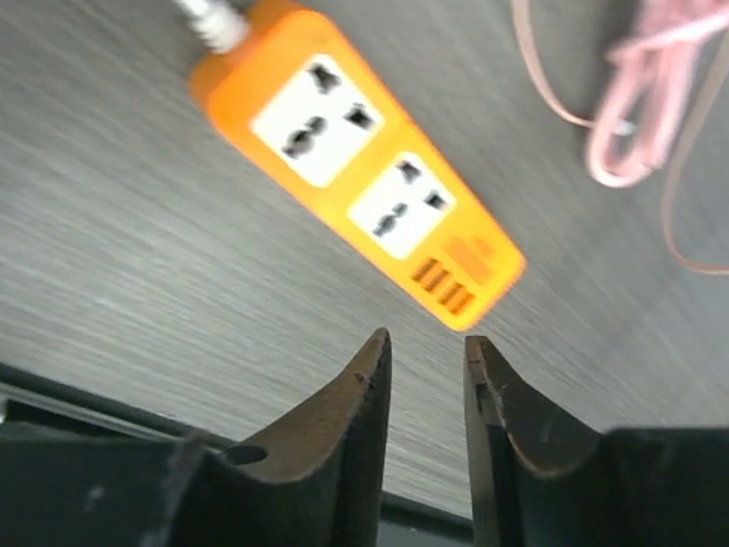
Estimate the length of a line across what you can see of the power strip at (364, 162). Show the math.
Physical size ~ 4.7 cm
Edges: (315, 213), (408, 119)
Size in the image = sqrt((408 - 315)**2 + (213 - 119)**2) = 132 px
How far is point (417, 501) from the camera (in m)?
0.385
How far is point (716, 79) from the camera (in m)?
0.334
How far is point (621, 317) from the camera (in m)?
0.404
